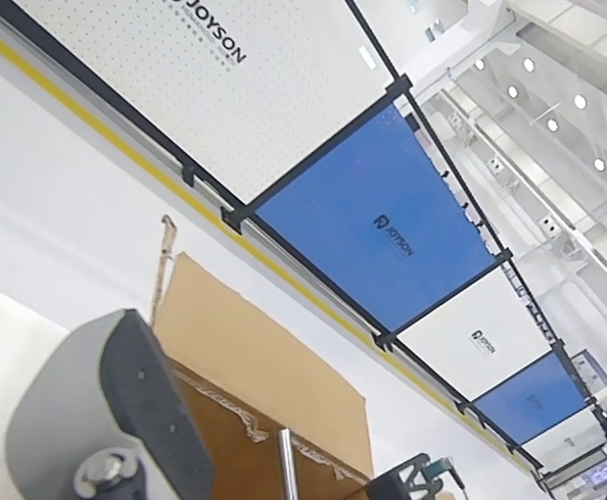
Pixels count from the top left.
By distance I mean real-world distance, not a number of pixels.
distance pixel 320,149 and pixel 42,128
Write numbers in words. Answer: One hundred twenty-two centimetres
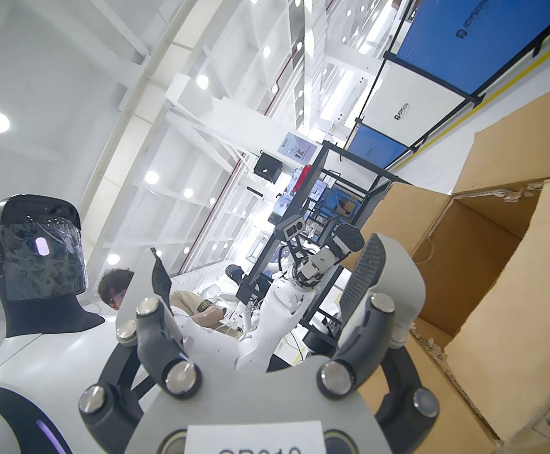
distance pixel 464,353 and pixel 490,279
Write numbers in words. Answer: Twenty-six centimetres
